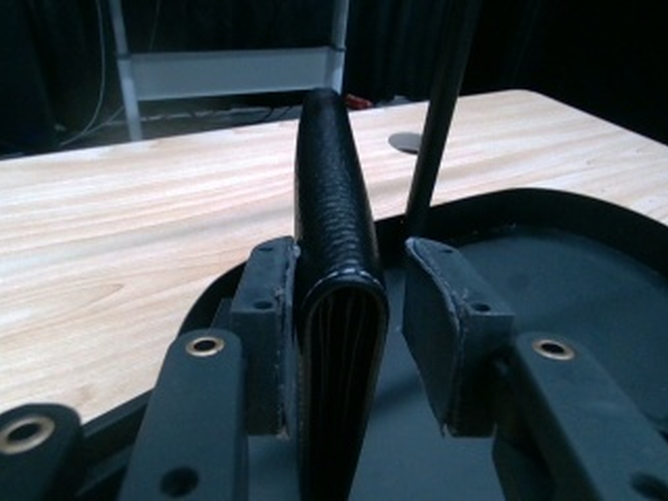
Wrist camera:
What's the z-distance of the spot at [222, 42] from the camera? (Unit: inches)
Around 60.8 inches.

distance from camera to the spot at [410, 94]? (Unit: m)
Somewhere near 2.252 metres.

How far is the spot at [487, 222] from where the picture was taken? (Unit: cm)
The spot at [487, 222] sits about 30.2 centimetres away.

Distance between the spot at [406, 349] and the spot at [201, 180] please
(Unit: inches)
Looks like 7.8 inches.

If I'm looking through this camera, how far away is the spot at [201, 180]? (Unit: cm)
32.9 centimetres from the camera.

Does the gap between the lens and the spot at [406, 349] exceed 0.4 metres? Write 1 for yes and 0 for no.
0

